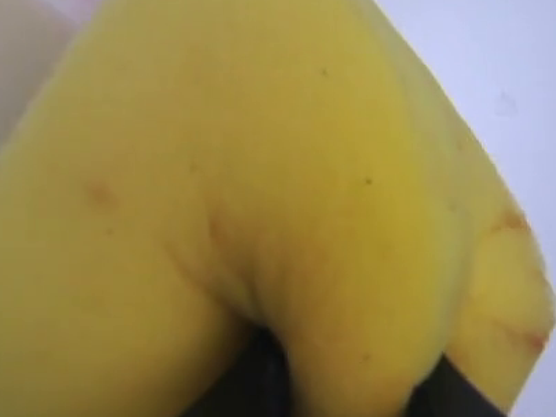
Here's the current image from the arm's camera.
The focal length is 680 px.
the spot at (551, 171) camera depth	23 cm
the spot at (512, 39) to the spot at (501, 114) straight line	3 cm
depth reading for the spot at (489, 141)	22 cm
the spot at (501, 114) behind the spot at (392, 317) (depth)	13 cm
depth of the spot at (542, 17)	23 cm
